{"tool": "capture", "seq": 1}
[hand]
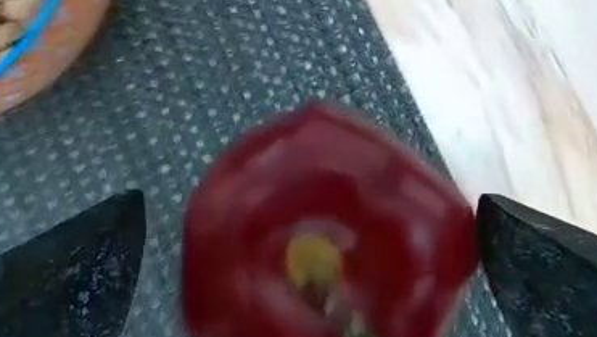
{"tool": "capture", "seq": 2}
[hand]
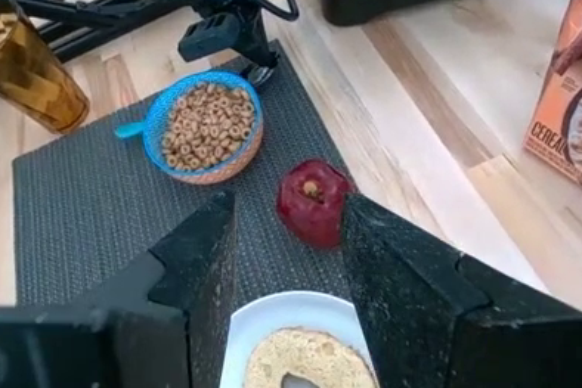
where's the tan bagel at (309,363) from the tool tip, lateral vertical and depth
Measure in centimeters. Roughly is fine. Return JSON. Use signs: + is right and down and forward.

{"right_cm": 4, "down_cm": 24, "forward_cm": 19}

